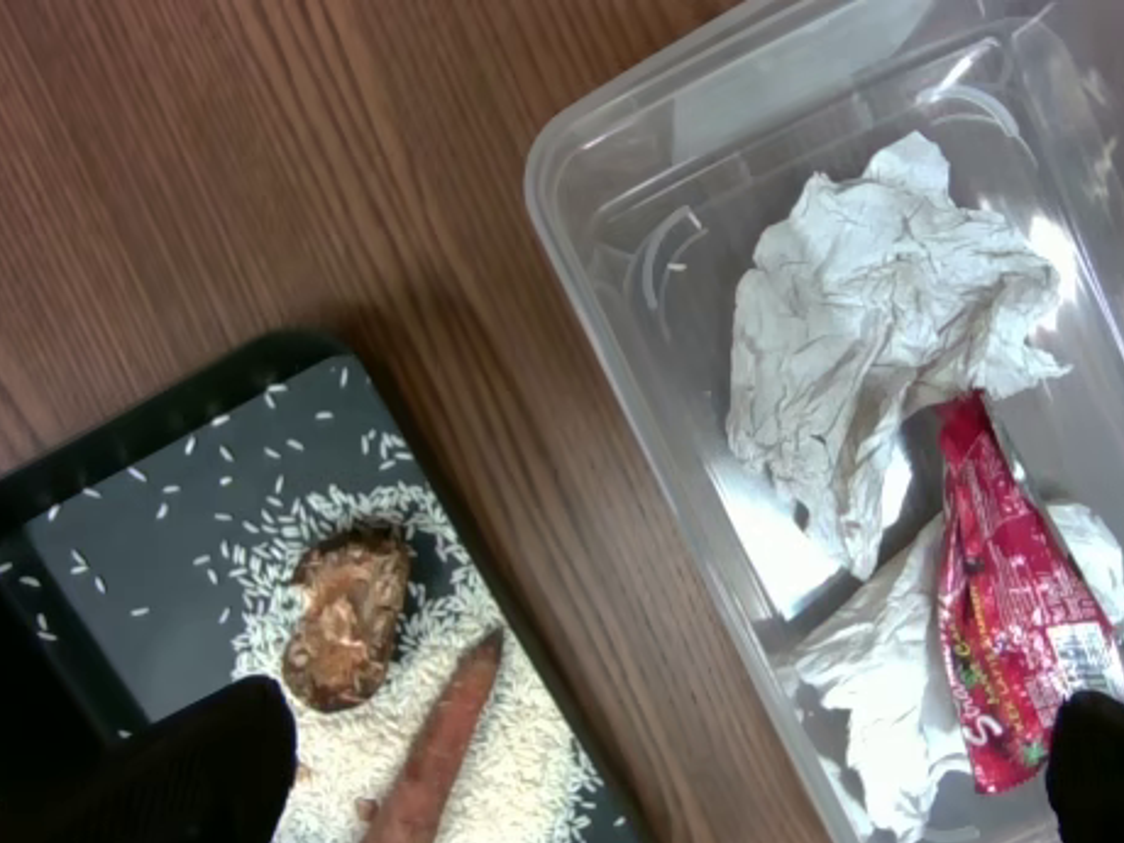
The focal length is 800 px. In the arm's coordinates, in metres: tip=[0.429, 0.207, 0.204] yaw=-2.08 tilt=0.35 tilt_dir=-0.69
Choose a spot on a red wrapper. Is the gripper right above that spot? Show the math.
Red wrapper: pixel (1003, 609)
Where the gripper would land: (634, 467)
Error right in the image ≈ 0.125 m
Error up in the image ≈ -0.042 m
Image right, in the arm's axes = (cos(yaw), sin(yaw)) = (cos(-2.08), sin(-2.08)) = (-0.487, -0.873)
Image up, in the arm's axes = (-sin(yaw), cos(yaw)) = (0.873, -0.487)
Move = error right × image right + error up × image up = 0.125 × (-0.487, -0.873) + (-0.042) × (0.873, -0.487) = (-0.098, -0.089) m
Target = tip + move = (0.429, 0.207) + (-0.098, -0.089) = (0.331, 0.118) m
Length of the move = √((-0.098)² + (-0.089)²) = 0.132 m
Lined up (within 0.02 m)? 0.132 ≥ 0.02, so no
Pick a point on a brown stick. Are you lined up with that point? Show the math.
Brown stick: pixel (433, 748)
Where the gripper would land: (634, 467)
Error right in the image ≈ -0.073 m
Error up in the image ≈ -0.101 m
Image right, in the arm's axes = (cos(yaw), sin(yaw)) = (cos(-2.08), sin(-2.08)) = (-0.487, -0.873)
Image up, in the arm's axes = (-sin(yaw), cos(yaw)) = (0.873, -0.487)
Move = error right × image right + error up × image up = -0.073 × (-0.487, -0.873) + (-0.101) × (0.873, -0.487) = (-0.053, 0.113) m
Target = tip + move = (0.429, 0.207) + (-0.053, 0.113) = (0.376, 0.320) m
Length of the move = √((-0.053)² + 0.113²) = 0.125 m
Lined up (within 0.02 m)? 0.125 ≥ 0.02, so no
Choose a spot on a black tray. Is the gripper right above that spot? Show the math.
Black tray: pixel (37, 563)
Where the gripper would land: (634, 467)
Error right in the image ≈ -0.225 m
Error up in the image ≈ -0.038 m
Image right, in the arm's axes = (cos(yaw), sin(yaw)) = (cos(-2.08), sin(-2.08)) = (-0.487, -0.873)
Image up, in the arm's axes = (-sin(yaw), cos(yaw)) = (0.873, -0.487)
Move = error right × image right + error up × image up = -0.225 × (-0.487, -0.873) + (-0.038) × (0.873, -0.487) = (0.076, 0.215) m
Target = tip + move = (0.429, 0.207) + (0.076, 0.215) = (0.505, 0.422) m
Length of the move = √(0.076² + 0.215²) = 0.228 m
Lined up (within 0.02 m)? 0.228 ≥ 0.02, so no
